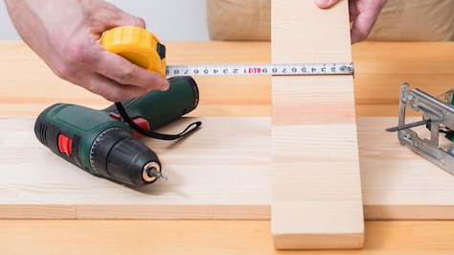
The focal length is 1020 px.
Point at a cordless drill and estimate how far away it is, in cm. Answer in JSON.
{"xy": [114, 134], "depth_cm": 98.2}
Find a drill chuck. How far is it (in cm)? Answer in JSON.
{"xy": [124, 158], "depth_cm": 95.5}
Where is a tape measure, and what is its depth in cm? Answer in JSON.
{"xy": [157, 58], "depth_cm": 98.1}
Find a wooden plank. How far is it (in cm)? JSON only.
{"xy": [311, 111], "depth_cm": 99.5}
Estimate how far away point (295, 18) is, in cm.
105.1
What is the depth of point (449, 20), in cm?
144.0
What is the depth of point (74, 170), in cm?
100.3
